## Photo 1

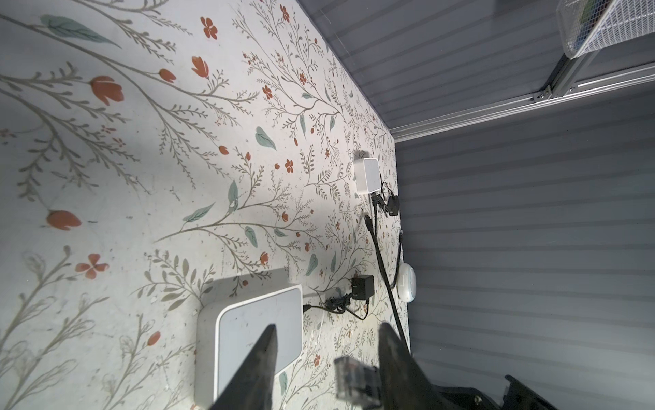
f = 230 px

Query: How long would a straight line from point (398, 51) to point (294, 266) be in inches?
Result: 18.8 inches
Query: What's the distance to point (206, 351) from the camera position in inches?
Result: 6.4 inches
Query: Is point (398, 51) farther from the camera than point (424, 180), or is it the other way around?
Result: point (424, 180)
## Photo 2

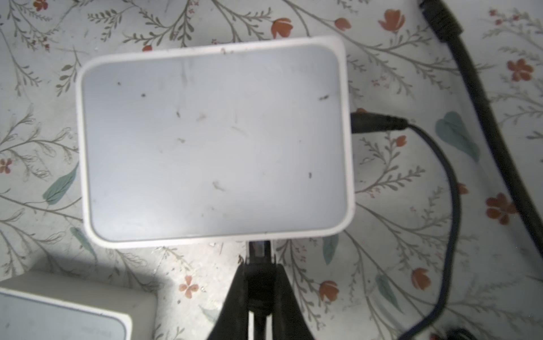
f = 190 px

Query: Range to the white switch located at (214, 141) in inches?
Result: 3.0 inches
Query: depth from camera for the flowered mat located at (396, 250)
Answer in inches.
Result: 4.5 inches
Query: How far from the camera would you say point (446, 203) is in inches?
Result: 4.5 inches
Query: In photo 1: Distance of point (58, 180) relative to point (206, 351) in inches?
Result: 5.1 inches
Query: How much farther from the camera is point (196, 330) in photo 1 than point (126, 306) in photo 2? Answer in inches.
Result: 2.4 inches
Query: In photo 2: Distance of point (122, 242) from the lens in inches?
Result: 3.0 inches
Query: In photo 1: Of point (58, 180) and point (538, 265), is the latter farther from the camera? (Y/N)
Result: Y
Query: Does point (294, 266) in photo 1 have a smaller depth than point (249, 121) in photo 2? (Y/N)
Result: N
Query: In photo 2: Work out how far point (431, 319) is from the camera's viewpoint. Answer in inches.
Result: 4.3 inches
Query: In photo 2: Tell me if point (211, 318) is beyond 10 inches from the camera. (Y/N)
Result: N
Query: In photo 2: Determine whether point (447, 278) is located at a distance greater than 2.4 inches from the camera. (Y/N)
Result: Y
